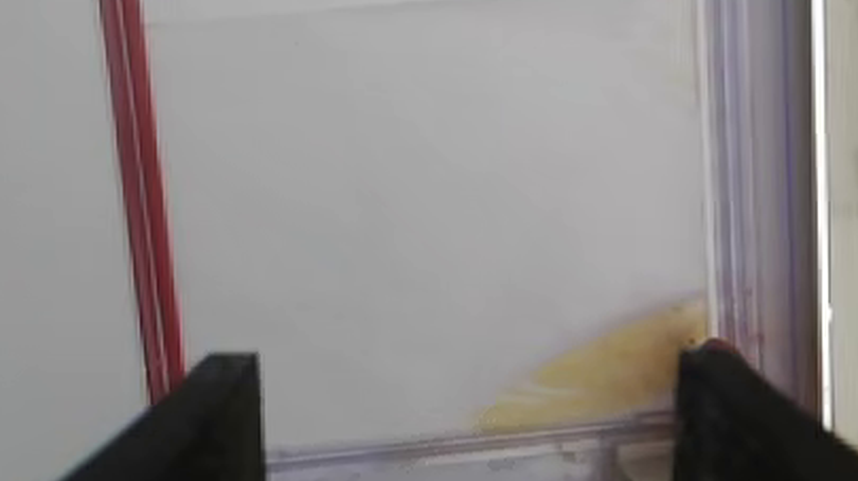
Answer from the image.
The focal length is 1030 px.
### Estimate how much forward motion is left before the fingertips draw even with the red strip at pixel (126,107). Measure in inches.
Close to 7 inches.

